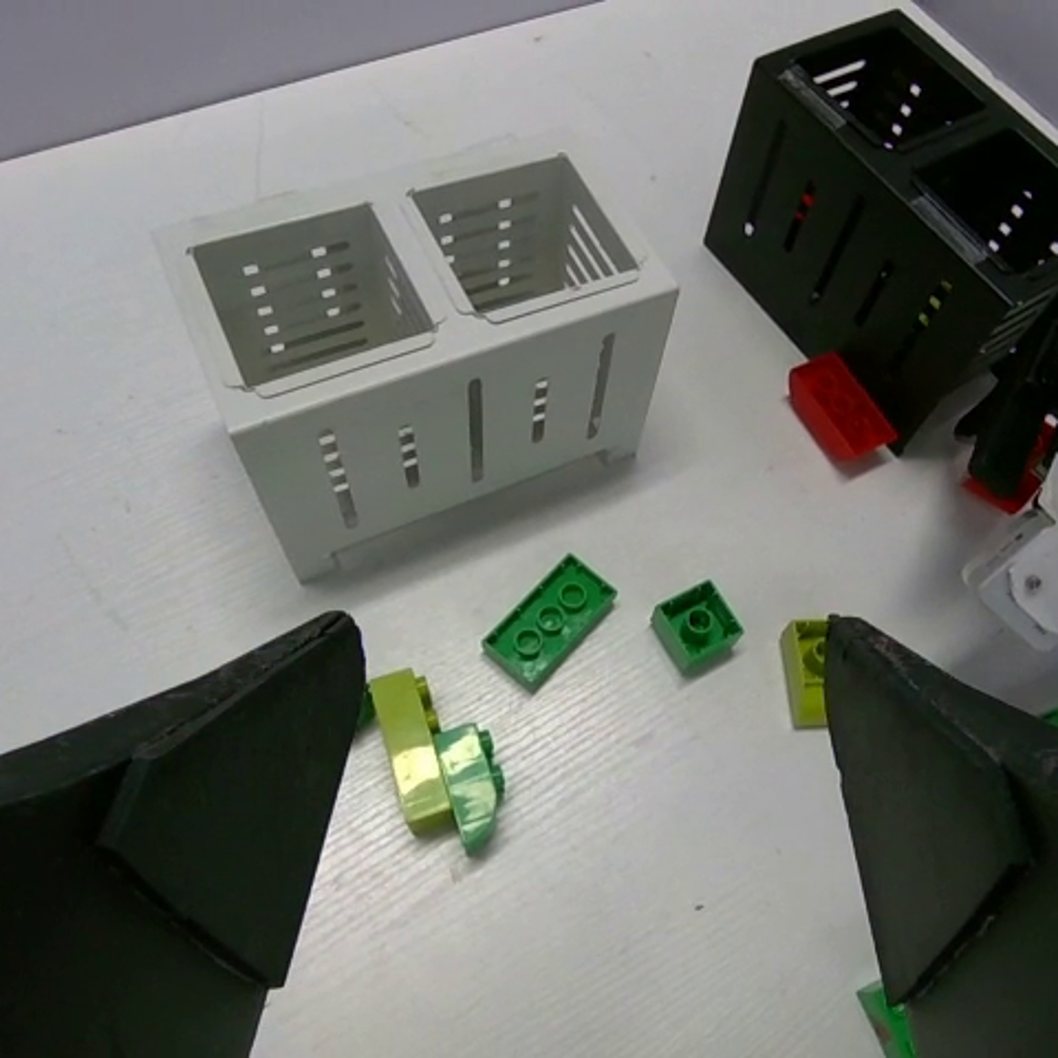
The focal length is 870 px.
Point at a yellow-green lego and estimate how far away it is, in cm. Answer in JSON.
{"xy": [805, 638], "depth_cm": 42.7}
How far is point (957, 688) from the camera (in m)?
0.106
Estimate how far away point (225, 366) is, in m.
0.317
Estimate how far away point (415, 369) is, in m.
0.328
